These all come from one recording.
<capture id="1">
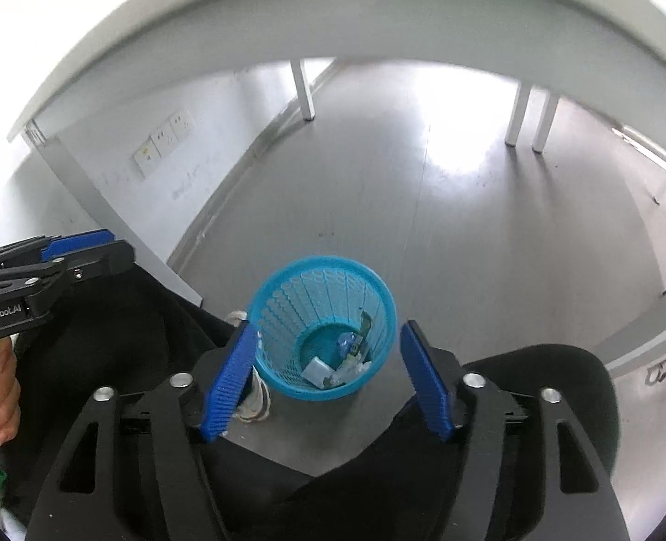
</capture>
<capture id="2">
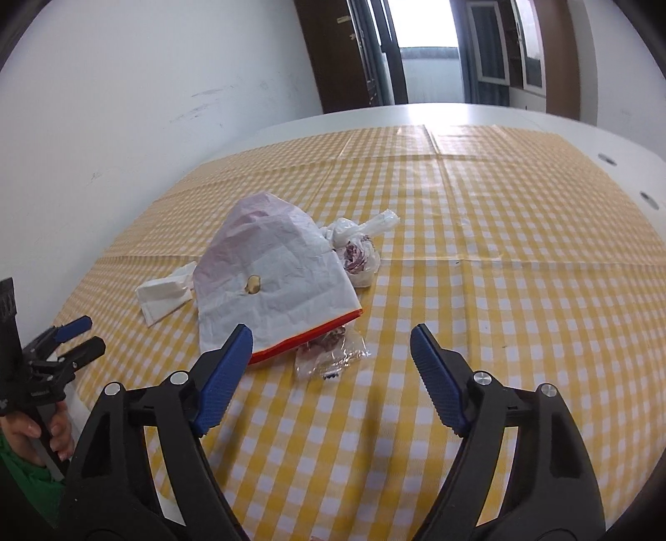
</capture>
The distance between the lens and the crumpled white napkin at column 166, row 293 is 250 mm.
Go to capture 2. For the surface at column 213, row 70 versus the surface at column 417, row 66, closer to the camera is the surface at column 213, row 70.
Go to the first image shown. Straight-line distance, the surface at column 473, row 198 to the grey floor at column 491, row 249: 228 mm.
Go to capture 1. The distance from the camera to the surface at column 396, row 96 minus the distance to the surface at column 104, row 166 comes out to 861 mm.
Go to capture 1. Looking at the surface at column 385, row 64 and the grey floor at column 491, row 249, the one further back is the surface at column 385, row 64.
